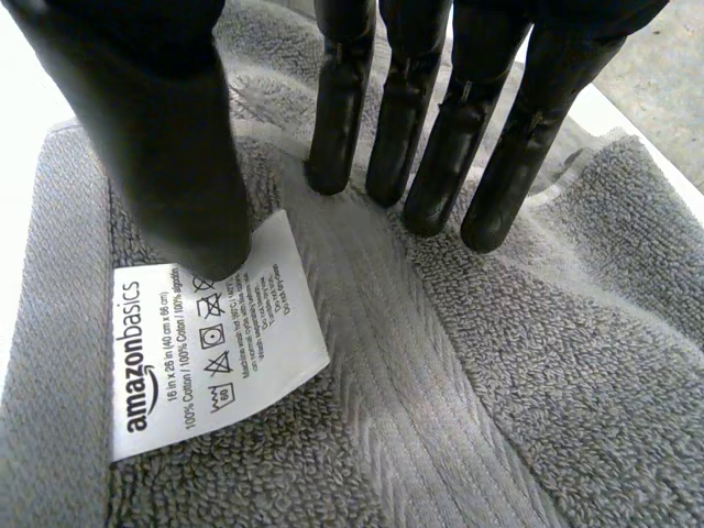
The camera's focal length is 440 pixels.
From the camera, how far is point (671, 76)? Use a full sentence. The estimated depth of point (671, 76) from the camera is 610 millimetres.
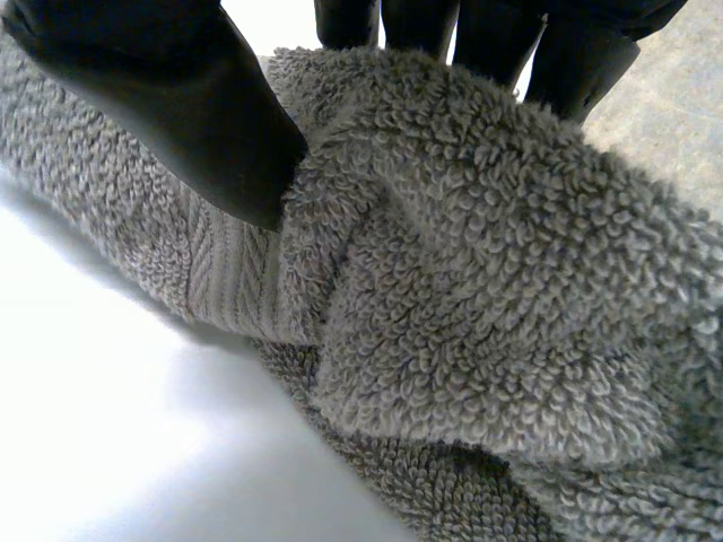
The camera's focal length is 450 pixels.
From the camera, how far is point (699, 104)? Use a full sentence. The estimated depth of point (699, 104) from the camera is 590 millimetres.
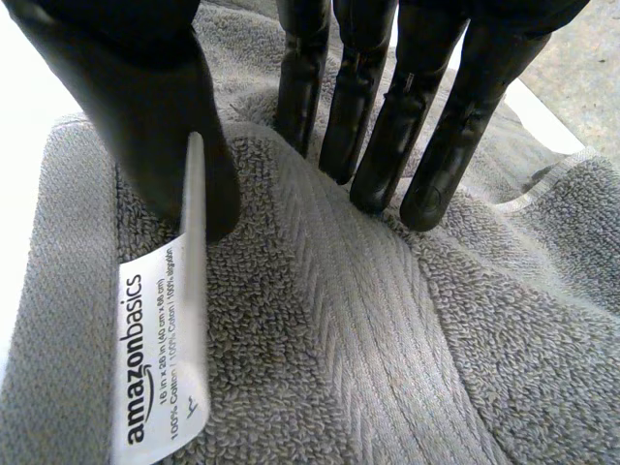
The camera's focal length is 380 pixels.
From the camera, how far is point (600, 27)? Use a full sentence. The estimated depth of point (600, 27) from the camera is 627 millimetres.
